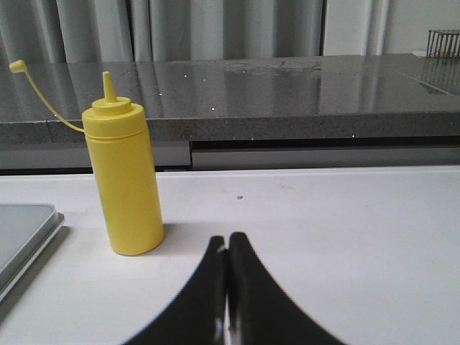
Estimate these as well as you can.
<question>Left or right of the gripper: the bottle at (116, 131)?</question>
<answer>left</answer>
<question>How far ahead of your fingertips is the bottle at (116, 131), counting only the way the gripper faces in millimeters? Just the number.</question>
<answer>228</answer>
